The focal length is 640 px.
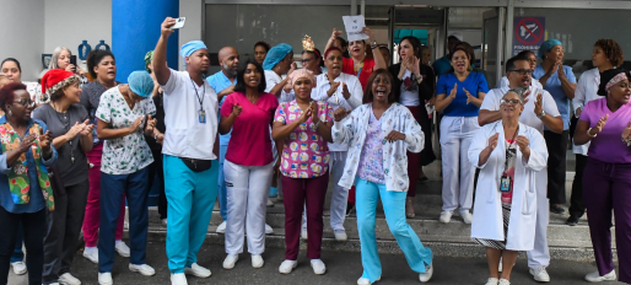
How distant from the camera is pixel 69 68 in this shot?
6.16 meters

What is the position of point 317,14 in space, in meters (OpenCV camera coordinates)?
(0.02, -1.73, 8.59)

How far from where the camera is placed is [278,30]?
8.57m

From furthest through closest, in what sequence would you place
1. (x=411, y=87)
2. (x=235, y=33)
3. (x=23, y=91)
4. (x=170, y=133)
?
(x=235, y=33), (x=411, y=87), (x=170, y=133), (x=23, y=91)

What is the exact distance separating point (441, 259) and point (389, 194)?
1296 millimetres

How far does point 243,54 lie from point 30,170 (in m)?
4.84

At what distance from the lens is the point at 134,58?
20.8 ft

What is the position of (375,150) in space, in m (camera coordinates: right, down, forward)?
(0.46, 0.06, 5.05)

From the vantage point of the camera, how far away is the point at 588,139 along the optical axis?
5.14 metres

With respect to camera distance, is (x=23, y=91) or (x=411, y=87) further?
(x=411, y=87)

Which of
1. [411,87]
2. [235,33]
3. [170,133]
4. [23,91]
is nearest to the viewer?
[23,91]

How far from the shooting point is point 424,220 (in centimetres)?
632

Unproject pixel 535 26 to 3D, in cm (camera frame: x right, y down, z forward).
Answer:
(289, -153, 860)

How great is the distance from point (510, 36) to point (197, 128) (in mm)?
5210

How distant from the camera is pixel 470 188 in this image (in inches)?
245

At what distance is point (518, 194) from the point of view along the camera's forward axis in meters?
4.94

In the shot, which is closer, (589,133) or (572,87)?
(589,133)

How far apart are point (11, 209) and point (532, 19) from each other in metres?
6.95

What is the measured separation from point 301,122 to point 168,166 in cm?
109

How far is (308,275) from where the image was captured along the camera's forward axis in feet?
17.7

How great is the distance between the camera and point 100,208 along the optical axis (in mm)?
5340

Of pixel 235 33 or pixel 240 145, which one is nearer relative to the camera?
pixel 240 145

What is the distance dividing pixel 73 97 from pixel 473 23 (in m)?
5.96
